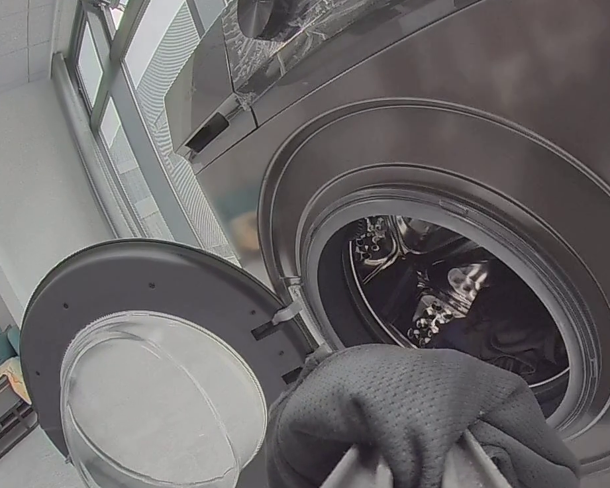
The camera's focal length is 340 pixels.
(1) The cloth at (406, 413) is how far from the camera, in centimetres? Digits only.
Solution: 6.6
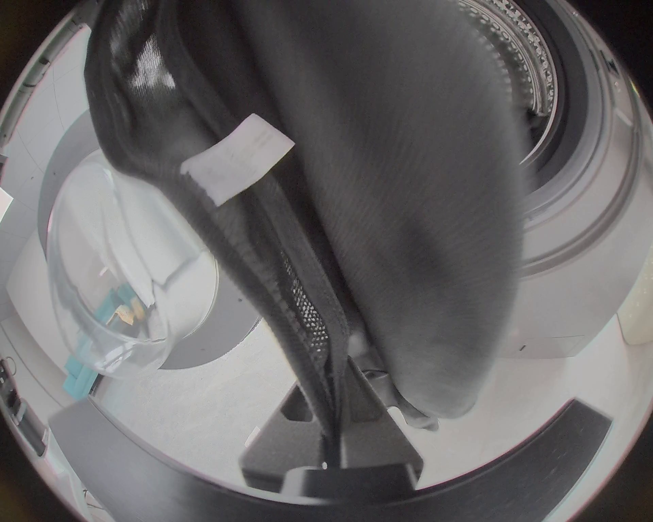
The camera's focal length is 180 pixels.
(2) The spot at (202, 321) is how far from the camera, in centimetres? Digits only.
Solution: 21.6
